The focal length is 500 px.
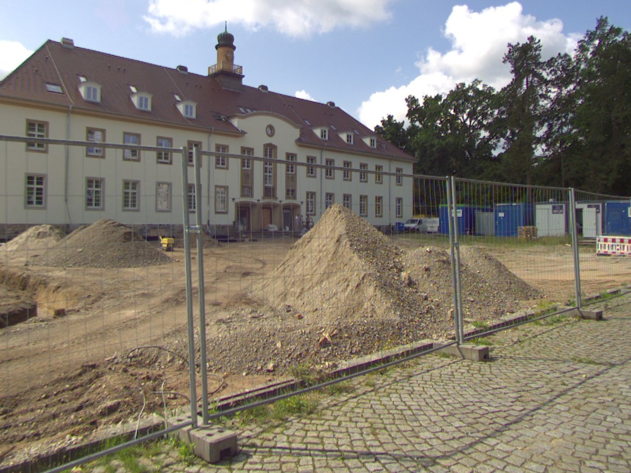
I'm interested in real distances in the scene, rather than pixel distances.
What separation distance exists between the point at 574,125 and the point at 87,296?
2633 inches

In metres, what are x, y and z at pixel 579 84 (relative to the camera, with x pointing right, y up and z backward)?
(33.94, 18.98, -66.57)

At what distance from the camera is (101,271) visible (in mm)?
18505

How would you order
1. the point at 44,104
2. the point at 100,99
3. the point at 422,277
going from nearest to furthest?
the point at 422,277
the point at 44,104
the point at 100,99

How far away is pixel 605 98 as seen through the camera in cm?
5407

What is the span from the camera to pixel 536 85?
61246 mm

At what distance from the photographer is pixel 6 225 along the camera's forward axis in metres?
32.3

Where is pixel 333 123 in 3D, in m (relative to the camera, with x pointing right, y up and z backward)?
(2.17, 13.51, -61.60)

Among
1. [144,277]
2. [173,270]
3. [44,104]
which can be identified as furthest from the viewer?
[44,104]

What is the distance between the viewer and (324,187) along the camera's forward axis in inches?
2158

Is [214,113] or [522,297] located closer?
[522,297]

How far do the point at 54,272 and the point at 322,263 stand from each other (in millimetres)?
11485

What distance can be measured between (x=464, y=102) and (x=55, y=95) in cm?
6102

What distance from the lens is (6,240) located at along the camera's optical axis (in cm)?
3238

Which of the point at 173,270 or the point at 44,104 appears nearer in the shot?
the point at 173,270

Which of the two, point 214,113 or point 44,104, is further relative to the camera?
point 214,113

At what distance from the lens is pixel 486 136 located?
256 ft

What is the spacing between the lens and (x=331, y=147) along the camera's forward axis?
5466 cm

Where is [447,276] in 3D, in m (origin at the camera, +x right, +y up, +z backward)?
(2.44, -0.71, -9.66)

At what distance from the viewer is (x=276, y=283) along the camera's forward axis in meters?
12.5

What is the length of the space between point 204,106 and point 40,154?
17.0m

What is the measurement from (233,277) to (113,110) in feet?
85.2

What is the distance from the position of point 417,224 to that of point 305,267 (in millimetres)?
51545
